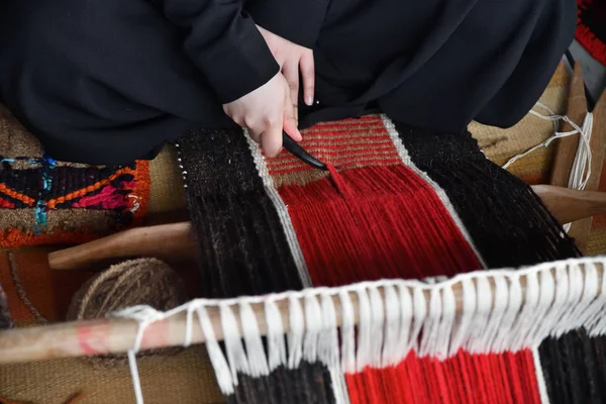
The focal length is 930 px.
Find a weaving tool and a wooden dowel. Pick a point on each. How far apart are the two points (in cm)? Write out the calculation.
Weaving tool: at (301, 153), depth ≈ 117.4 cm
Wooden dowel: at (130, 246), depth ≈ 110.9 cm
Offset across the image ≈ 23.5 cm
Depth offset = 117.4 − 110.9 = 6.5 cm
Straight-line distance = √(offset across the image² + depth offset²) = √(23.5² + 6.5²) = 24.4 cm
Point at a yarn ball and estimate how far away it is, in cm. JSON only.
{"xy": [127, 295], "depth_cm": 107.4}
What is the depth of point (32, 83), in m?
1.092
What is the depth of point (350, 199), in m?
1.095
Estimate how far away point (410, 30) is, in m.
1.188
